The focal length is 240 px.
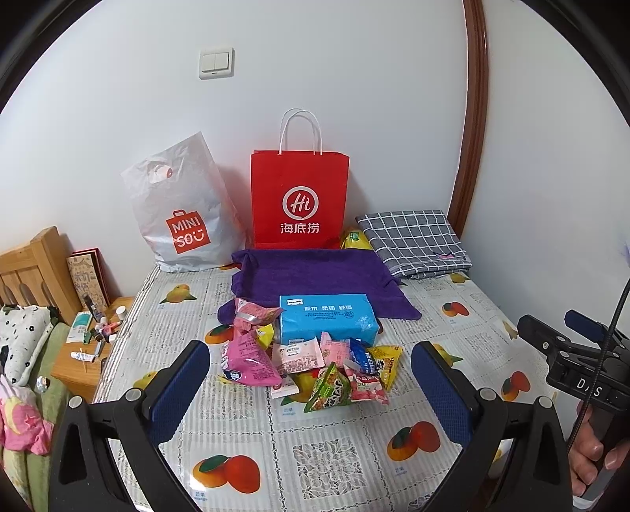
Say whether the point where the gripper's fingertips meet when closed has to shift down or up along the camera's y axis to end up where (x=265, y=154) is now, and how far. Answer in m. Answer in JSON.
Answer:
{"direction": "up", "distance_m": 0.295}

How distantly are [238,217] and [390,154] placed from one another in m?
0.473

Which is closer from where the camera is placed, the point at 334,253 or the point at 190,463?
the point at 190,463

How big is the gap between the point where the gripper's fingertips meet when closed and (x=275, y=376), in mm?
191

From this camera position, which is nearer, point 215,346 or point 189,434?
point 189,434

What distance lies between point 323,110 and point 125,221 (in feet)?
2.164

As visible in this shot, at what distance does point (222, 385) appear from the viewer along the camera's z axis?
0.315m

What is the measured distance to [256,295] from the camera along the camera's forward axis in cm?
49.4

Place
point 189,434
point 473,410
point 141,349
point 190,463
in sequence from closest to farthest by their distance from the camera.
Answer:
point 473,410 < point 190,463 < point 189,434 < point 141,349

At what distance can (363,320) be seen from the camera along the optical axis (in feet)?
1.229

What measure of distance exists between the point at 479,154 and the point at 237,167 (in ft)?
2.555

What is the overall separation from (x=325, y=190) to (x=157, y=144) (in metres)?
0.471

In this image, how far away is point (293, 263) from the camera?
0.603 meters

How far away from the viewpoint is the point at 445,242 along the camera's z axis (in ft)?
2.281

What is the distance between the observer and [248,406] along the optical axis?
28.9cm

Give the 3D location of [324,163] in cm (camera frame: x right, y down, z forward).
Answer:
(3.1, -25.0, 51.2)

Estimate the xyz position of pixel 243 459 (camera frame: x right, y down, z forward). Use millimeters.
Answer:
(-83, 227, 224)

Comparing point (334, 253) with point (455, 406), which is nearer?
point (455, 406)

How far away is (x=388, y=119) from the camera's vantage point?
0.567 metres

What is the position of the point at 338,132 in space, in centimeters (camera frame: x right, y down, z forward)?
(7.5, -38.0, 57.3)

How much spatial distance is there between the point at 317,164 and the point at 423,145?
1.290 ft

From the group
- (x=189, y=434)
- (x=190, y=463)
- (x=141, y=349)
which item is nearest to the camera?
(x=190, y=463)

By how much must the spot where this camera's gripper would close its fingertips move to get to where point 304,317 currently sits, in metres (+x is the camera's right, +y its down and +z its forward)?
(-0.011, 0.033, 0.242)

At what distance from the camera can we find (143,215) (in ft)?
1.488

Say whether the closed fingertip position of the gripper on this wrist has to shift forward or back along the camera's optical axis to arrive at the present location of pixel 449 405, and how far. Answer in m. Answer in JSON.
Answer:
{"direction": "back", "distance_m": 0.061}

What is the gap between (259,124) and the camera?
1.714ft

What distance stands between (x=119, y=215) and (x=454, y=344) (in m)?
0.938
